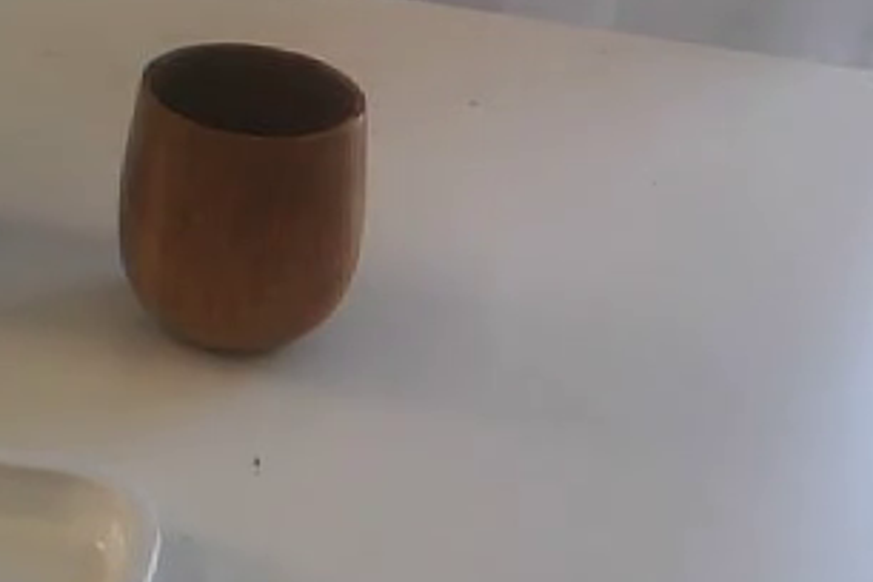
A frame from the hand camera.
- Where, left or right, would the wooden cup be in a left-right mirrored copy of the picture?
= right
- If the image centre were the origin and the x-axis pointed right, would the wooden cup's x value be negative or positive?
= negative
